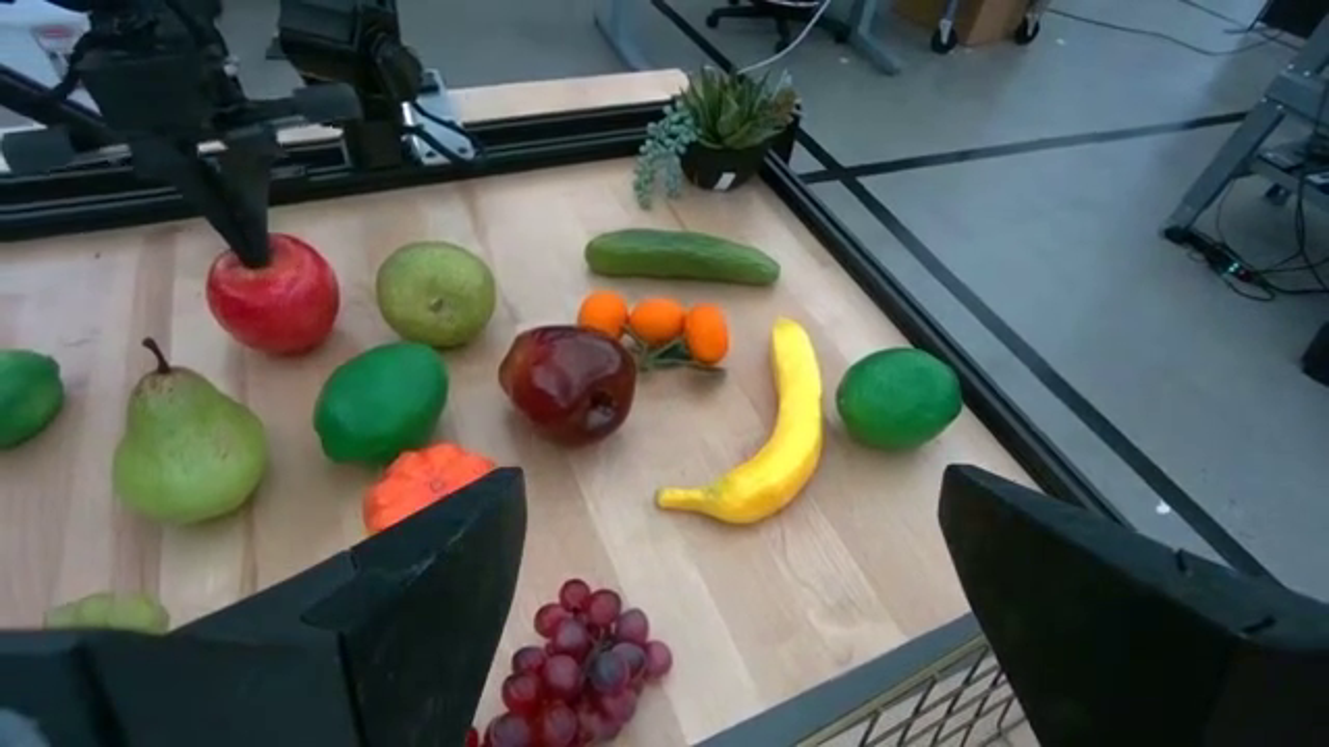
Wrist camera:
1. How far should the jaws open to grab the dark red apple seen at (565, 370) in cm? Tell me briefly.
It's about 8.4 cm across.
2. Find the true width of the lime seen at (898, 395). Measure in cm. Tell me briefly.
7.9 cm
